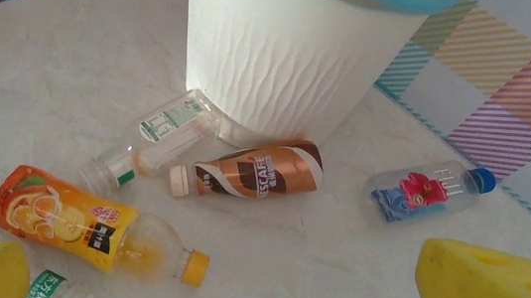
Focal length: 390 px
If the goal is alignment with the brown-labelled bottle at [283, 168], is the correct sideways move for the gripper right or left? Format: JSON
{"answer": "right"}
With the orange juice bottle at [38, 207] as the goal, is the required motion of the brown-labelled bottle at [283, 168] to the left or to the right in the image? Format: JSON
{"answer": "left"}
